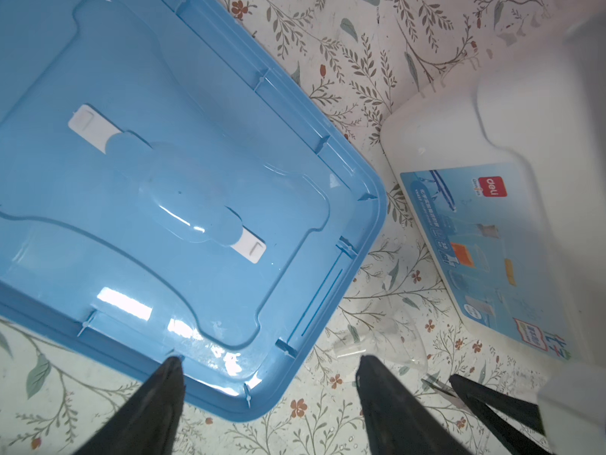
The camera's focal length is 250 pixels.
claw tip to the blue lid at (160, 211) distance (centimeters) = 14.6
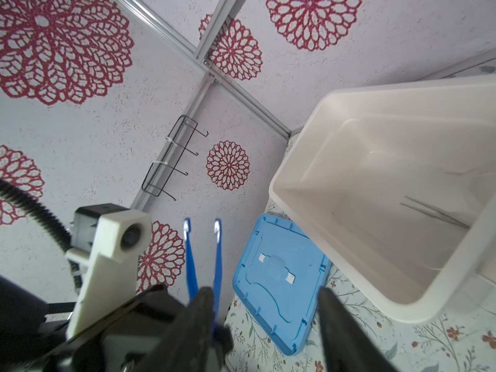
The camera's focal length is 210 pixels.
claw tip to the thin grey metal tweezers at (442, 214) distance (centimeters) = 36.9
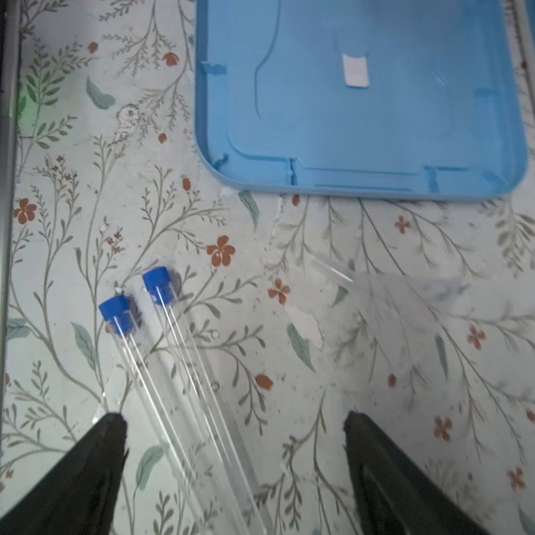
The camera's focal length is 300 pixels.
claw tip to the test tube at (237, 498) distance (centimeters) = 11.3
